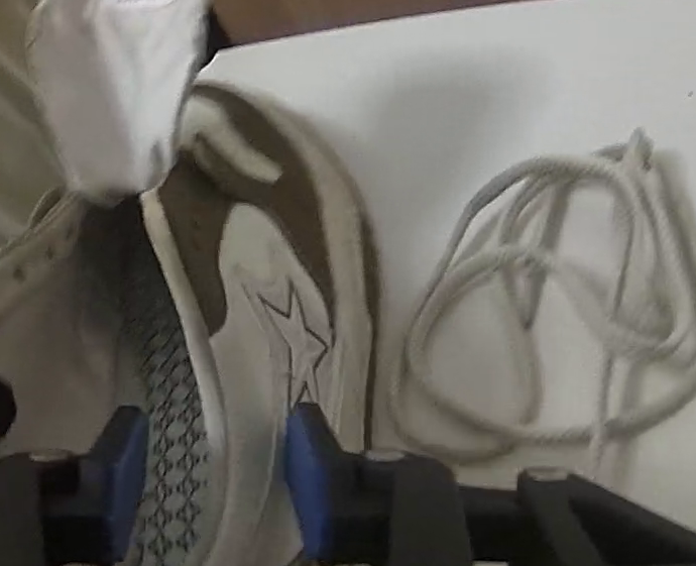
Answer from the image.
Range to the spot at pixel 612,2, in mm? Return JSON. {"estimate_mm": 319}
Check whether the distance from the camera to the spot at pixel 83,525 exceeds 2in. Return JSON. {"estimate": true}
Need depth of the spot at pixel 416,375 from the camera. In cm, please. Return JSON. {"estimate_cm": 24}
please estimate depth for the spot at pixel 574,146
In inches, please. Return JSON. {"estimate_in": 11}
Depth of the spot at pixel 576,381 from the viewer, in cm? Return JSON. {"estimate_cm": 22}
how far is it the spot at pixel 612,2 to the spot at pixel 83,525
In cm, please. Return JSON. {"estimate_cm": 32}
